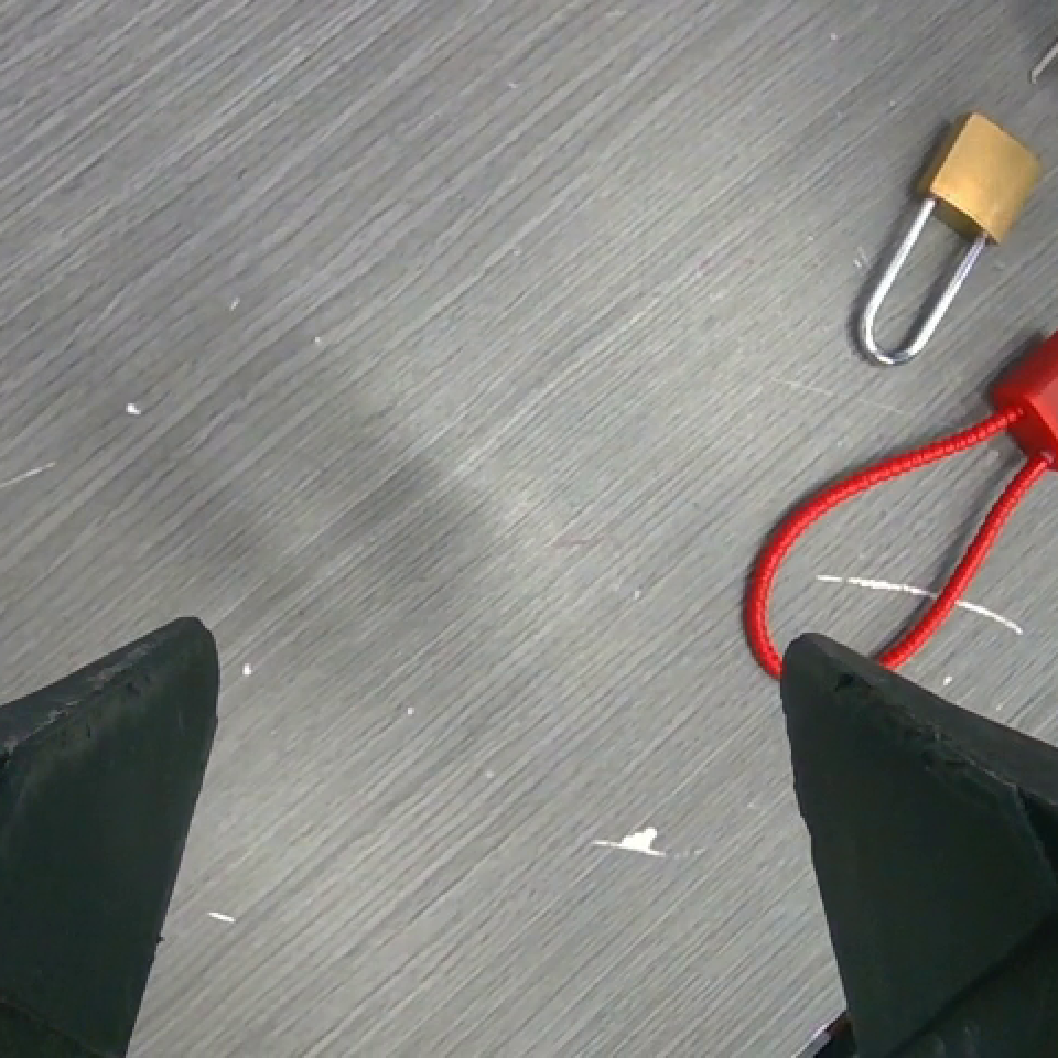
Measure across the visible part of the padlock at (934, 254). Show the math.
True span ~ 7.2 cm
Endpoints: (873, 358), (1007, 135)
Apparent span = sqrt((1007 - 873)**2 + (358 - 135)**2) = 260 px
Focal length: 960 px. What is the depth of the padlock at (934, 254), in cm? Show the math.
Distance = focal length * true span / apparent span = 960 * 7.2 / 260 = 26.6 cm
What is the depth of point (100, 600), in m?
0.240
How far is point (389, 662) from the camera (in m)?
0.260
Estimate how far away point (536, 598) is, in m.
0.268
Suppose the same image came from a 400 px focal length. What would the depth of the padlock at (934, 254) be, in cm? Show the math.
Distance = focal length * true span / apparent span = 400 * 7.2 / 260 = 11.1 cm
